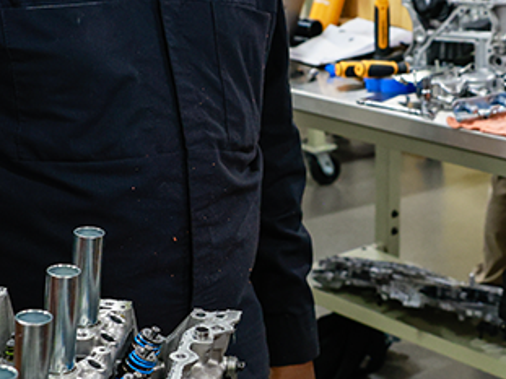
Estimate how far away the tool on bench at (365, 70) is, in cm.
348.0
